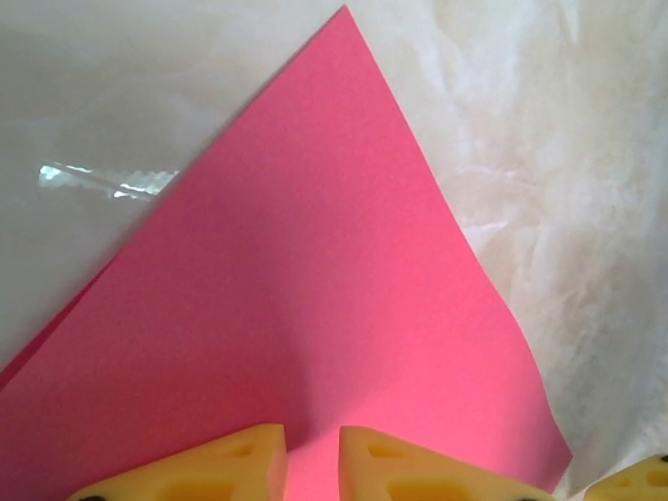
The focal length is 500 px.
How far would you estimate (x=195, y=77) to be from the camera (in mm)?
69

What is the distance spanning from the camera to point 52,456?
0.217ft

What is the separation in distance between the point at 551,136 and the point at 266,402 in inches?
3.95

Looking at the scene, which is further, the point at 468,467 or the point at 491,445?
the point at 491,445

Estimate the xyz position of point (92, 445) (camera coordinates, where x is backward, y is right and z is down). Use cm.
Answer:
(-7.0, -3.6, 2.9)

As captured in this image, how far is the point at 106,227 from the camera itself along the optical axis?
6.5 centimetres

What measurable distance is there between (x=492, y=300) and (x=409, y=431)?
0.132ft

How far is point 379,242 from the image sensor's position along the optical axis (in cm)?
10.0

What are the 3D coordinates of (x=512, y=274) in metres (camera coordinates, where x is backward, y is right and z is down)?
(-0.136, 0.048, 0.007)

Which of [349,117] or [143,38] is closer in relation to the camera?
[143,38]

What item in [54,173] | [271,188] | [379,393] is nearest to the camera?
[54,173]

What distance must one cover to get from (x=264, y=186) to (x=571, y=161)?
0.334 ft

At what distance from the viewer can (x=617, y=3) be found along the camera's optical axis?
0.458ft

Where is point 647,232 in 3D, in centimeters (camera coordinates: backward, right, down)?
(-19.4, 11.9, -0.7)

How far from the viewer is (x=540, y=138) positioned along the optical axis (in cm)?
13.0

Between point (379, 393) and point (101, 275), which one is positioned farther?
point (379, 393)

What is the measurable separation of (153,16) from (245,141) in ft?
0.068

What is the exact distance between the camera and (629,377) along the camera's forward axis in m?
0.219

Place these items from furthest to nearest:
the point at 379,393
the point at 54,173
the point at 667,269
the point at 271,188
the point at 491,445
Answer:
the point at 667,269 → the point at 491,445 → the point at 379,393 → the point at 271,188 → the point at 54,173

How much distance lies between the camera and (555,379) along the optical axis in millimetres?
170

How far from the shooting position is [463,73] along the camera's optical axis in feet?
0.346

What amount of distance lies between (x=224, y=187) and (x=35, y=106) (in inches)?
1.07

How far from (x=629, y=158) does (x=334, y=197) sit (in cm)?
12.7
